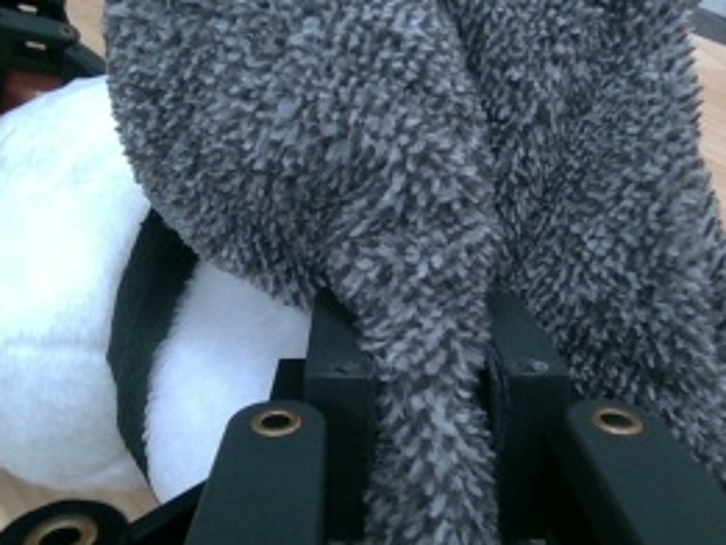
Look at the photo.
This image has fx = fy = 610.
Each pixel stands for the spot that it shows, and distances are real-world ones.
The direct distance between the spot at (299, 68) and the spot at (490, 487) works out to 0.06 m.
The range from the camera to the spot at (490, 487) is 0.08 m.
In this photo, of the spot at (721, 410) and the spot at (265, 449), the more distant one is the spot at (721, 410).
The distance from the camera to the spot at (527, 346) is 0.08 m.
